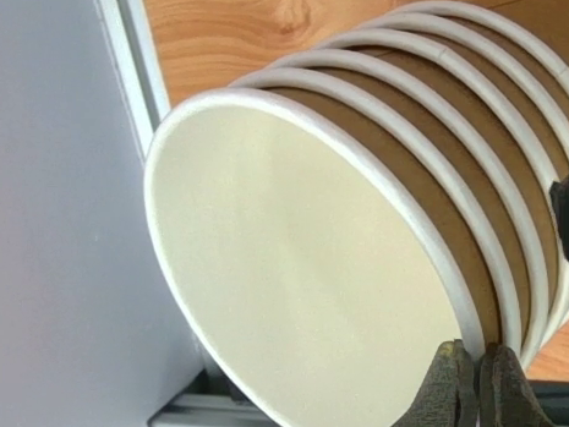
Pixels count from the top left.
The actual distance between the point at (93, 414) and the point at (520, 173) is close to 327 millimeters.
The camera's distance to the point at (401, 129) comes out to 138 millimeters.
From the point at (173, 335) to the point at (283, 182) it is 305 millimeters.
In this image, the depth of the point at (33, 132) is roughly 392 millimeters.
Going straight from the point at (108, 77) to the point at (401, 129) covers 314 millimeters.
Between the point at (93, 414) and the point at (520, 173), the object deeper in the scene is the point at (93, 414).
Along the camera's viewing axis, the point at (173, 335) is 473 millimeters out.
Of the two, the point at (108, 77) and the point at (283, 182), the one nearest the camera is the point at (283, 182).
